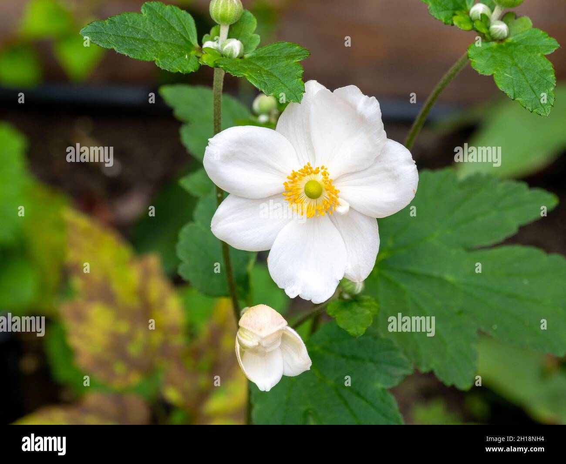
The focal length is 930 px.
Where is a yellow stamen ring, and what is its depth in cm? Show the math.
Location: (311, 192)
Endpoints: (287, 176), (337, 207)
Span in the image = √((337 - 287)² + (207 - 176)²) = 59 px
True span ≈ 2.0 cm
Depth = focal length · true span / span in the image = 930 · 2.0 / 59 = 31.5 cm
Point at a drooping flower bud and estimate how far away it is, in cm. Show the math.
Location: (269, 347)
Endpoints: (248, 309), (284, 374)
Span in the image = √((284 - 248)² + (374 - 309)²) = 74 px
True span ≈ 2.4 cm
Depth = focal length · true span / span in the image = 930 · 2.4 / 74 = 30.2 cm
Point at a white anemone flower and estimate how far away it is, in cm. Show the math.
Location: (312, 189)
Endpoints: (263, 250), (377, 101)
Span in the image = √((377 - 263)² + (250 - 101)²) = 188 px
True span ≈ 6.2 cm
Depth = focal length · true span / span in the image = 930 · 6.2 / 188 = 30.7 cm
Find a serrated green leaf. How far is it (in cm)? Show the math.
Location: (332, 382)
Endpoints: (252, 410), (407, 361)
Span in the image = √((407 - 252)² + (410 - 361)²) = 163 px
True span ≈ 5.9 cm
Depth = focal length · true span / span in the image = 930 · 5.9 / 163 = 33.7 cm
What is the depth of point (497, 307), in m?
0.363
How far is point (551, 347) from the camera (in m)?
0.355
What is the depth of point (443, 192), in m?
0.369
